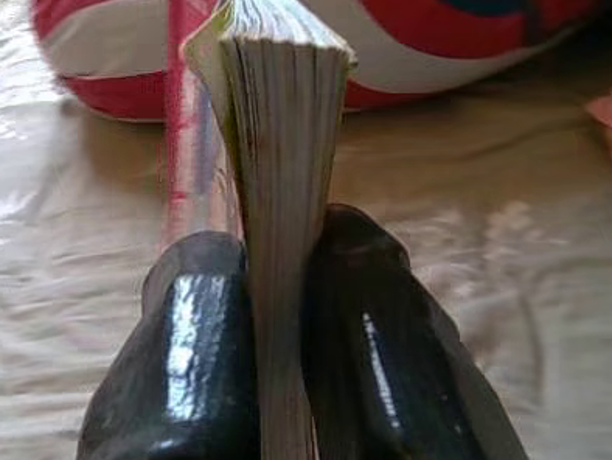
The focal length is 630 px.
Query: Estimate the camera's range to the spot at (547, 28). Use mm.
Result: Roughly 625 millimeters
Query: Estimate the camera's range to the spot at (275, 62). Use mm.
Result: Roughly 73 millimeters
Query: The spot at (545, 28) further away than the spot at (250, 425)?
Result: Yes
